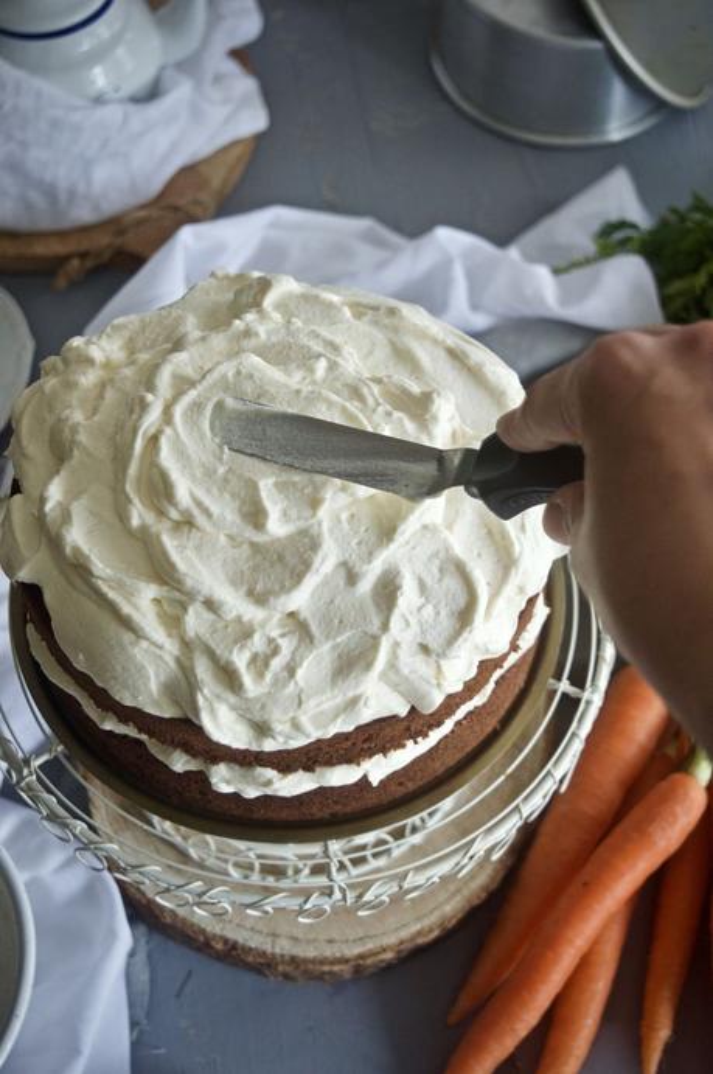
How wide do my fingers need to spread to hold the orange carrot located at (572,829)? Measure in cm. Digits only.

2.5

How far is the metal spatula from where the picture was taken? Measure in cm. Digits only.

59.6

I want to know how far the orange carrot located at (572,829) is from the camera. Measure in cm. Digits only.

78.3

